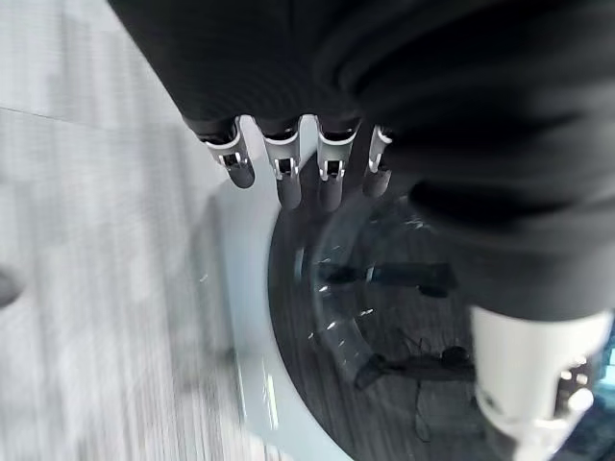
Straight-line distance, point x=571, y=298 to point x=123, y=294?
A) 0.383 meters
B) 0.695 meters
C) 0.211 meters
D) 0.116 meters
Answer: B) 0.695 meters
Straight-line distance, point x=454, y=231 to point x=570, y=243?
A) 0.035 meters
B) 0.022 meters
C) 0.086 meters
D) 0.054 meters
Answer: B) 0.022 meters
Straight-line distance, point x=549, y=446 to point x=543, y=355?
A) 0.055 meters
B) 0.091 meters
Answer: B) 0.091 meters
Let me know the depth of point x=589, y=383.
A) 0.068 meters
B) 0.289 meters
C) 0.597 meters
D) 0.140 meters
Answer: D) 0.140 meters
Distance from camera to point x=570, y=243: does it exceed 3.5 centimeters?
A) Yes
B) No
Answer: A) Yes
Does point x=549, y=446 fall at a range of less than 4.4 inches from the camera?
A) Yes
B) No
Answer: B) No
